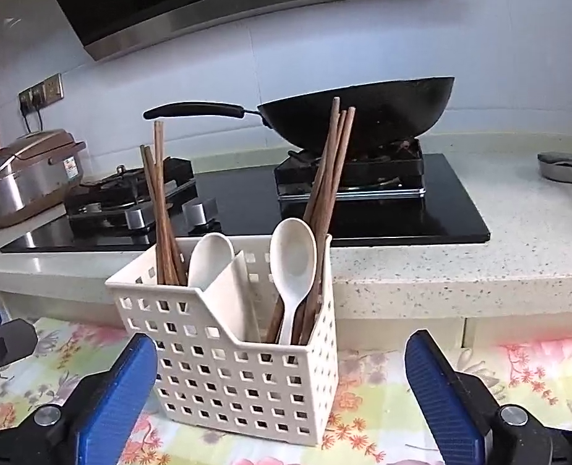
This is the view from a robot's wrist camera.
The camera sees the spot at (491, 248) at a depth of 0.32 m.
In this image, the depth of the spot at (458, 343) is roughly 0.33 m.
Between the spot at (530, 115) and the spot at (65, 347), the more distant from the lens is the spot at (530, 115).
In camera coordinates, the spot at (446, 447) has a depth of 0.08 m.
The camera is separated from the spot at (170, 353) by 0.26 m.
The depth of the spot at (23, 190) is 0.81 m.
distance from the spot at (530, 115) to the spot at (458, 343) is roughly 0.67 m
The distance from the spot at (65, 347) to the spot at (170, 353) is 0.28 m.
